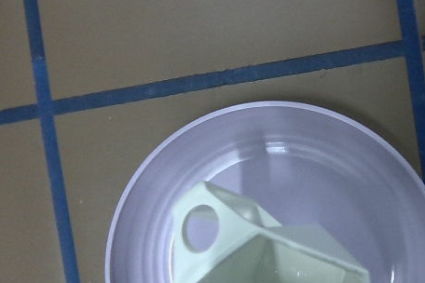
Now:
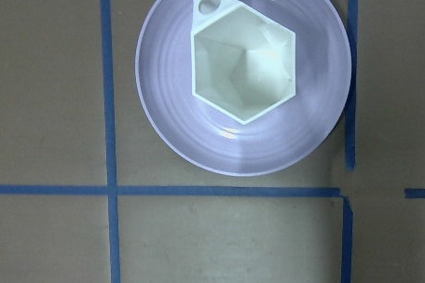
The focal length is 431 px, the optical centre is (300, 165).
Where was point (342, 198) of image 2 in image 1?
out of view
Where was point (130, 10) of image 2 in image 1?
[93, 196]
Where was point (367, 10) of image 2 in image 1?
out of view
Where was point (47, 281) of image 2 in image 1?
out of view
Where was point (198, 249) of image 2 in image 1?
out of view
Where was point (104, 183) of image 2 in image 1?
out of view
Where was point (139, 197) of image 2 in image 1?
out of view
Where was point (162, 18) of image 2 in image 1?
[139, 208]
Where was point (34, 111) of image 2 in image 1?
out of view
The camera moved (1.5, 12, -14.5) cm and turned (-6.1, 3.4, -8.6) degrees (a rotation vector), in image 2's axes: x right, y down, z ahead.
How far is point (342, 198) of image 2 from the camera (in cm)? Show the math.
Same point in image 1: out of view, so can't triangulate
Depth ≈ 43.4 cm
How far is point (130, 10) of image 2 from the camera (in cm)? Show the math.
Same point in image 1: (93, 196)
Lens distortion: small
Corrected for the turn = (93, 196) rotated by (6.1, -3.4, 8.6) degrees = (61, 116)
Disparity in y = 116 - 10 = 106 px
Pixels from centre = 116 - 165 = -49 px
Depth = (focal length × move down - pixels from centre × move ahead) / disparity = (431 × 12 - (-49) × (-14.5)) / 106 = (5172 - 710.5) / 106 = 4461.5 / 106 = 42.1 cm
